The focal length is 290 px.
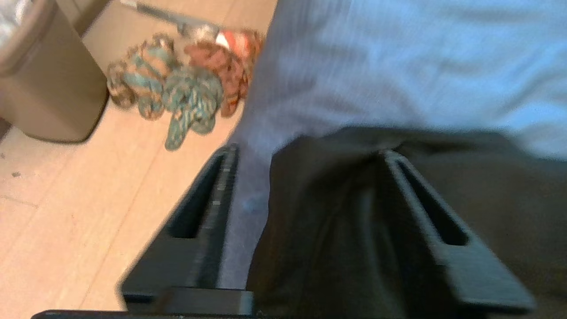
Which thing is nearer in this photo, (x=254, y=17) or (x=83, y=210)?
(x=83, y=210)

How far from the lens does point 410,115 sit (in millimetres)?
192

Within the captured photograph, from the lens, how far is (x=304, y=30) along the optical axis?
0.231 metres

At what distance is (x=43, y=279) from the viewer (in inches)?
24.83

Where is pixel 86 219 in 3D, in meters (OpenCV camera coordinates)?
(-0.481, 0.134, 0.692)

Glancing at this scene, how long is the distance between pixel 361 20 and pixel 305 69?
67 mm

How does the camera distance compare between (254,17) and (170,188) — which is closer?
(170,188)

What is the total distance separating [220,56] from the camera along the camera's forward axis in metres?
0.877

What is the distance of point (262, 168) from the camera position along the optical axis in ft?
0.572

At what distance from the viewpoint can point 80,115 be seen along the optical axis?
0.728 meters

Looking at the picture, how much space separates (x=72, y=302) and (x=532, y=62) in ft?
2.816

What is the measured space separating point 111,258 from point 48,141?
0.374m

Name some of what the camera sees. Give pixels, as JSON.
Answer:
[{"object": "rope toy", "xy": [177, 89]}]

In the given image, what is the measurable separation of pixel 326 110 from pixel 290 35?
0.094 meters

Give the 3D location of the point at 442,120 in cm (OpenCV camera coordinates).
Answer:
(10.6, -2.9, 19.3)

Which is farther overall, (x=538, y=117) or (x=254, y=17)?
(x=254, y=17)

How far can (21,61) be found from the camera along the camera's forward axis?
21.61 inches

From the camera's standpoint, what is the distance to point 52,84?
24.70 inches
